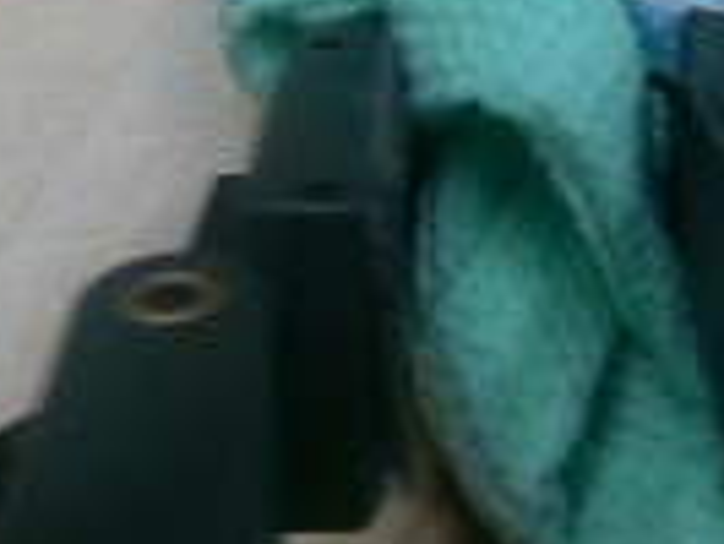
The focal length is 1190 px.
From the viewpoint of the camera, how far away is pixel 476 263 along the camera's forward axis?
9.1 centimetres

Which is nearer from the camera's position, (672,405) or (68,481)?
(68,481)

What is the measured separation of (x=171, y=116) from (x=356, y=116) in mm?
38

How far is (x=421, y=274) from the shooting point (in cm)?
8.9

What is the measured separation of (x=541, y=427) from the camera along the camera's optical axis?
0.288ft

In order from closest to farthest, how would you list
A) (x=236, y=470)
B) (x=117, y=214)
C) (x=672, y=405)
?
(x=236, y=470)
(x=672, y=405)
(x=117, y=214)

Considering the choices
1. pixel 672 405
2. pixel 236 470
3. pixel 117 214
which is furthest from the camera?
pixel 117 214

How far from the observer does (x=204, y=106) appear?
0.116m

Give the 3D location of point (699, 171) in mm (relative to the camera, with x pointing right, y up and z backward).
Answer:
(25, 7, -85)

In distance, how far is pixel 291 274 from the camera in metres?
0.074

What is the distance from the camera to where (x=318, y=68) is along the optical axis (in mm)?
90

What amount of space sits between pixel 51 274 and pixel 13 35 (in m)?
0.026

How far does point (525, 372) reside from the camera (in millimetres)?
89

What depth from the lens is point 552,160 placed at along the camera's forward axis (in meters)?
0.089

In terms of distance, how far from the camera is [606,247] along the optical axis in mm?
89

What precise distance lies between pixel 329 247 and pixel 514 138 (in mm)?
26

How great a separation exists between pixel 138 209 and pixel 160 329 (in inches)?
1.76

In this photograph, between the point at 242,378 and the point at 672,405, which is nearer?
the point at 242,378

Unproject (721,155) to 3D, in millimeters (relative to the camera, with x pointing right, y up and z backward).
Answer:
(25, 8, -81)

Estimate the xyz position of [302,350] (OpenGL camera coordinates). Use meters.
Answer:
(-0.004, -0.005, -0.075)

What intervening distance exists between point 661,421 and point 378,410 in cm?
2.5

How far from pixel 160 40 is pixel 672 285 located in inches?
2.28

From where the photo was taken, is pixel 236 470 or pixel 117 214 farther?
pixel 117 214
